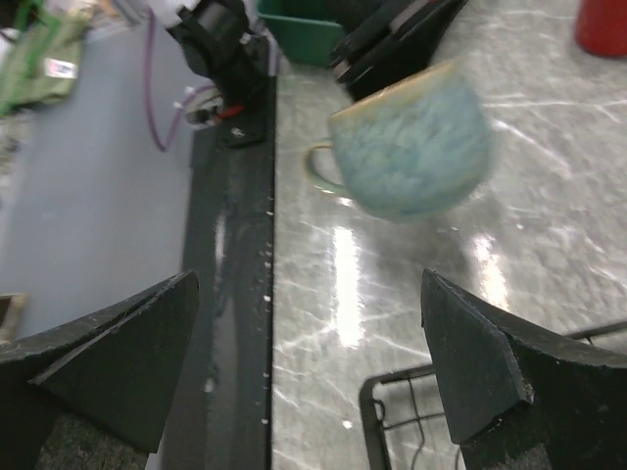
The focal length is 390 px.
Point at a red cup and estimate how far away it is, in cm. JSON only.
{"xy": [602, 20], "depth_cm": 37.8}
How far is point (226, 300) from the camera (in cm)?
43.2
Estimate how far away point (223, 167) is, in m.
0.51
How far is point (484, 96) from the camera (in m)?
0.43
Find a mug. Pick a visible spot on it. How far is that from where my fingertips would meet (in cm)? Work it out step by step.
Where the fingertips would meet: at (307, 280), depth ≈ 14.9 cm
Mug: at (409, 146), depth ≈ 22.0 cm
Forward = object depth − fingertip depth = 22.0 − 14.9 = 7.1 cm
Right of the fingertips ≈ 5.6 cm
Down from the fingertips ≈ -6.8 cm
Straight-line distance = √(forward² + right² + down²) = √(7.1² + 5.6² + (-6.8)²) = 11.3 cm
